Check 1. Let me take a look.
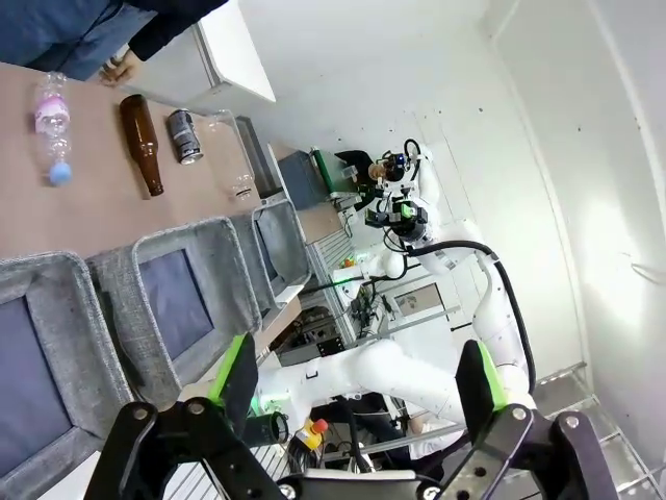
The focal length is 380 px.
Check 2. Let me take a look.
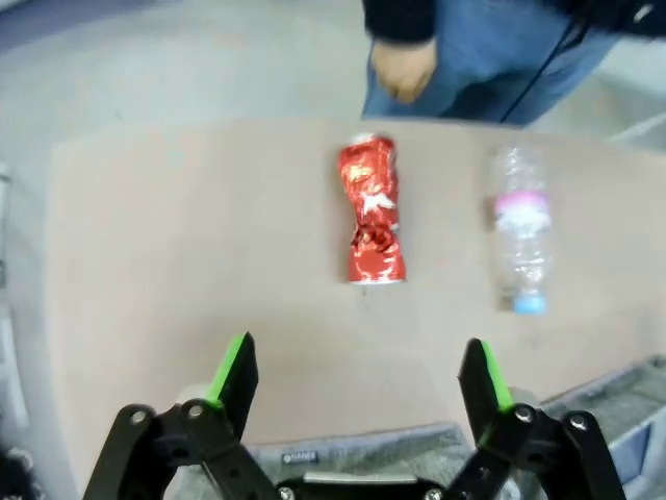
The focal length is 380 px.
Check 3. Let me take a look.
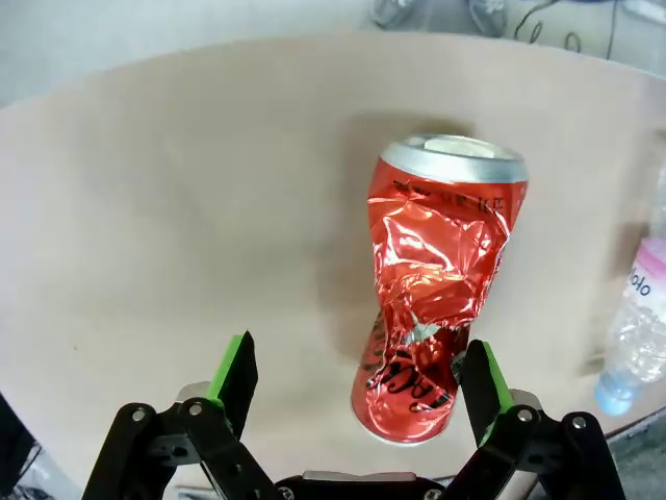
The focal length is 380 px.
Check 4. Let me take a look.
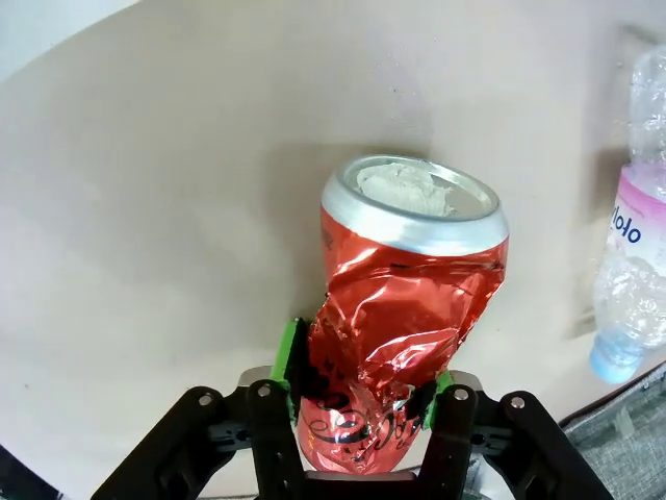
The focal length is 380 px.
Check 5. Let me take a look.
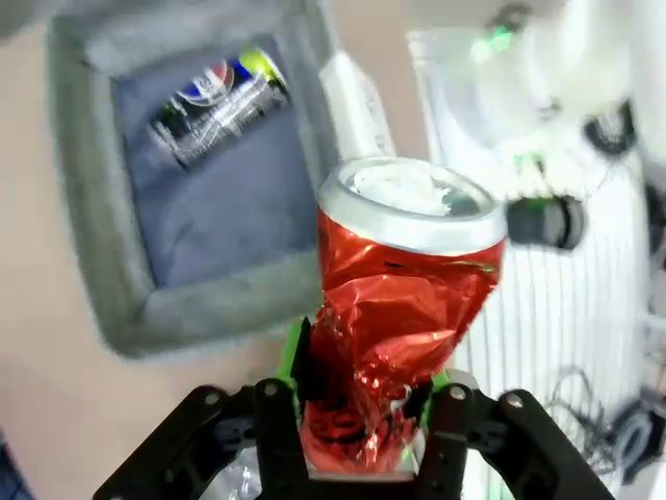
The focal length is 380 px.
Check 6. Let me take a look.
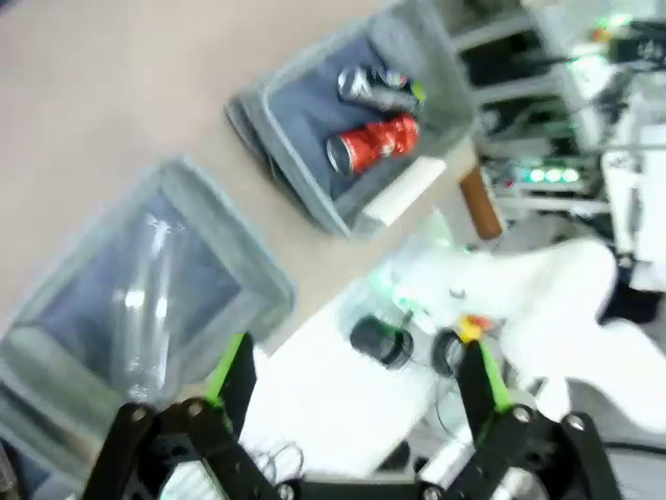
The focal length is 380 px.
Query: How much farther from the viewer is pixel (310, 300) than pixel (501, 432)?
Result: 0.43 m more distance.
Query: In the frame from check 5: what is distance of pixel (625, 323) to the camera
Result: Pixel (625, 323) sits about 0.57 m away.
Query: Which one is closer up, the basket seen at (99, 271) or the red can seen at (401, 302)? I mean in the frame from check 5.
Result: That would be the red can.
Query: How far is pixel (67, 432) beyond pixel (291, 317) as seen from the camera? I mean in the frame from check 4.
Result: The gap is 0.04 m.
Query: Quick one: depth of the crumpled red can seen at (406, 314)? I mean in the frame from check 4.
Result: Somewhere near 0.10 m.
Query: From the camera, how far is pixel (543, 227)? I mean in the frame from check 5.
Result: 0.45 m.
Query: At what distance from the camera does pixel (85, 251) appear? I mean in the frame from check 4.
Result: Looks like 0.13 m.
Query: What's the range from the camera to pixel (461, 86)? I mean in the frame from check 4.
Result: I'd say 0.11 m.
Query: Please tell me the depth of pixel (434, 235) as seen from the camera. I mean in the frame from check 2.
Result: Roughly 0.35 m from the viewpoint.
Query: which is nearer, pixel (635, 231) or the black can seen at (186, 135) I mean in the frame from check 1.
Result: Should be the black can seen at (186, 135).
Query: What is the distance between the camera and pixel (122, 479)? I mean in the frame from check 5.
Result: Pixel (122, 479) sits about 0.07 m away.
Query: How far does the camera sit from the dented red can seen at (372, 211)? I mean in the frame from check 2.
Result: 0.30 m from the camera.
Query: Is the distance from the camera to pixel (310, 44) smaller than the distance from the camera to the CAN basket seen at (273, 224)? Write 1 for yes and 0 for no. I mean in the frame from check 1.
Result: 0
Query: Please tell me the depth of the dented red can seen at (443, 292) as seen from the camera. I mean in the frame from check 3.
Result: Approximately 0.12 m.
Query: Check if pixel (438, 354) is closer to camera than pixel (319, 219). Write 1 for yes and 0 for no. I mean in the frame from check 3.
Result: 1
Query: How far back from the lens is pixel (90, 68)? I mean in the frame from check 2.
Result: Roughly 1.10 m from the viewpoint.
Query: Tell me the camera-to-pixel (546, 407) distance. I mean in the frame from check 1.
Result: It's roughly 2.94 m from the lens.
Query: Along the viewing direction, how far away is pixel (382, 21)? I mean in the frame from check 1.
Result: It's roughly 2.60 m from the lens.
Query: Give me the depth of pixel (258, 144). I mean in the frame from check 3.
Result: 0.14 m from the camera.
